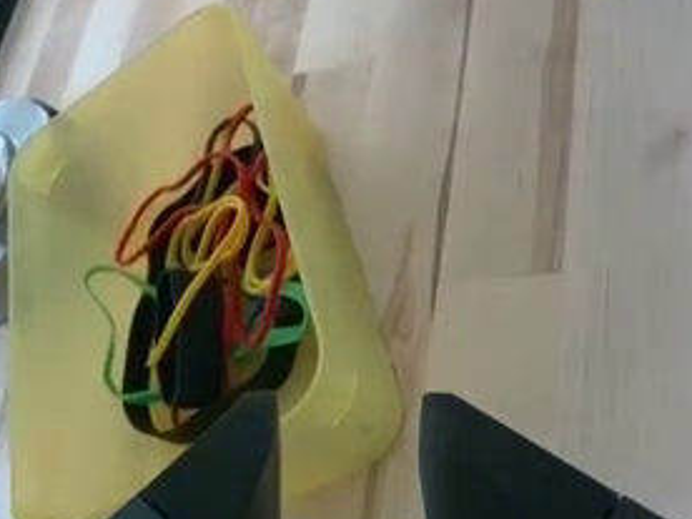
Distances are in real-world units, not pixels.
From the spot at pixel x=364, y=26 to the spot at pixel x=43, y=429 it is two hundred twenty-one millimetres.
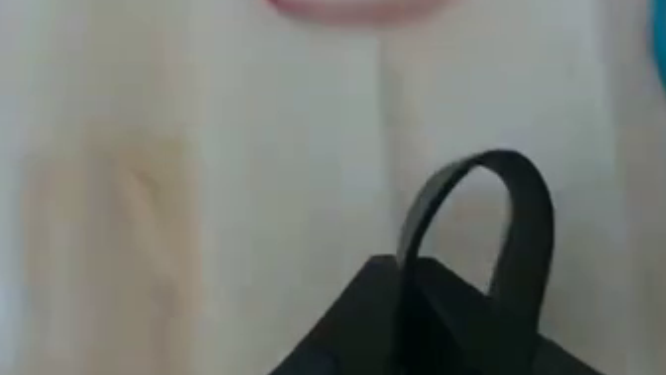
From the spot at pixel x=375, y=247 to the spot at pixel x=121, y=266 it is fifty-seven millimetres.
